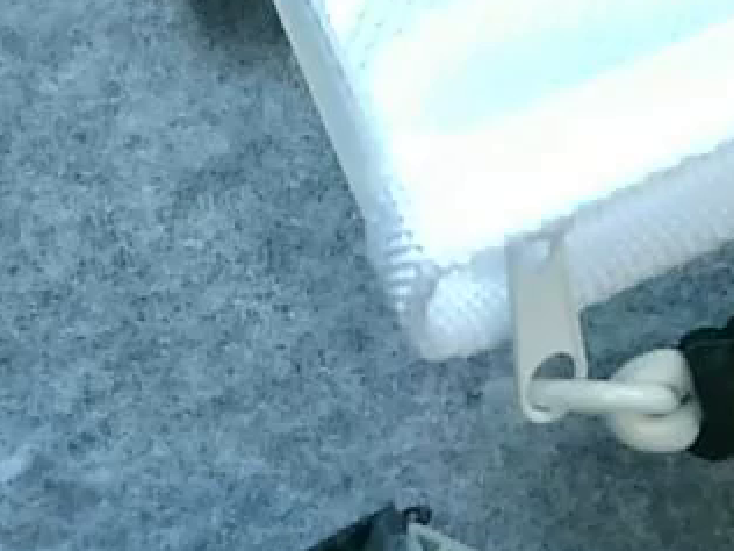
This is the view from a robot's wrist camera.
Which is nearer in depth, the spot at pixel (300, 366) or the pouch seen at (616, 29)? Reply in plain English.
The pouch seen at (616, 29) is nearer the lens.
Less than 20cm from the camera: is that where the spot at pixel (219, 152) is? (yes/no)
Yes
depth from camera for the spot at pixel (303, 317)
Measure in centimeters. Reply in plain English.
About 14.5cm from the camera.
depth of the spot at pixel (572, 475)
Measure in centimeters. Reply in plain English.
Around 13.2cm.
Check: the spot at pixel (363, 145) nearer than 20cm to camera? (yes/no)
Yes
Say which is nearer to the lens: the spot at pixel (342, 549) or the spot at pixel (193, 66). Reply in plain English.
Going with the spot at pixel (342, 549).
